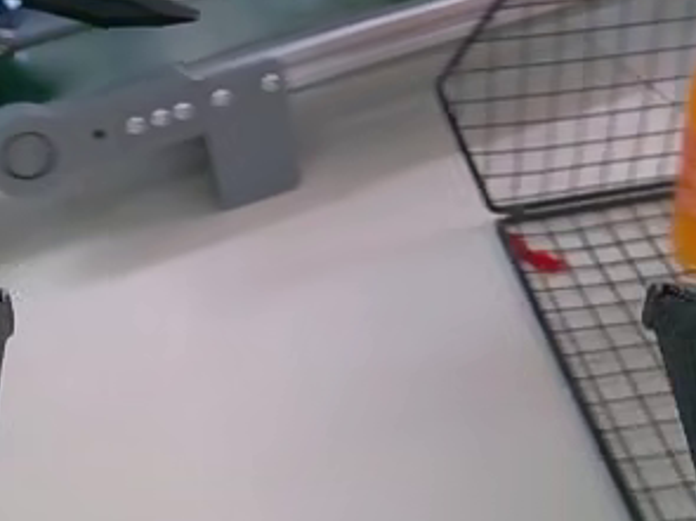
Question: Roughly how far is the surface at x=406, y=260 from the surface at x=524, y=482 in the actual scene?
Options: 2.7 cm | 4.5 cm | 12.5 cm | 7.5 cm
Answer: 12.5 cm

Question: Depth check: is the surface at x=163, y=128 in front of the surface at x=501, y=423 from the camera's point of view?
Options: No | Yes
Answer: No

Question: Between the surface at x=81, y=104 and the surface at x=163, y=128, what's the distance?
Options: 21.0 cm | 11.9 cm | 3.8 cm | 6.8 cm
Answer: 3.8 cm

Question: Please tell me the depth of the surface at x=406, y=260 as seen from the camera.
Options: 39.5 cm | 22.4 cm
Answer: 39.5 cm

